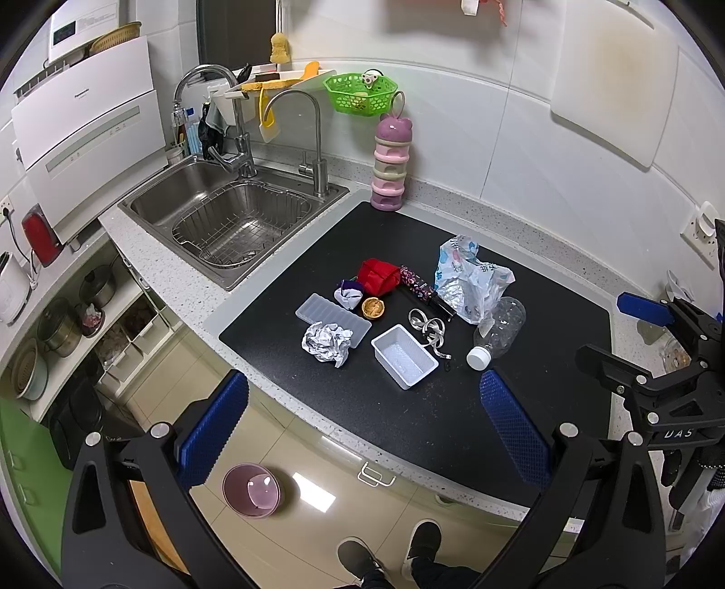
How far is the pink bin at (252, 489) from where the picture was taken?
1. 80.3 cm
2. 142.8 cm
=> 1
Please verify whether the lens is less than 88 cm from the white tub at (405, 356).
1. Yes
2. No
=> 1
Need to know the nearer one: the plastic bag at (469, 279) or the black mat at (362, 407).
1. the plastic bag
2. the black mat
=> 2
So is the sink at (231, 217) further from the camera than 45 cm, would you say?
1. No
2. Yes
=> 2
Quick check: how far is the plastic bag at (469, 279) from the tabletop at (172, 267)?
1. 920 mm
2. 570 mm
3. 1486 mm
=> 2
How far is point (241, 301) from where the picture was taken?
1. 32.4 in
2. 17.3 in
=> 2
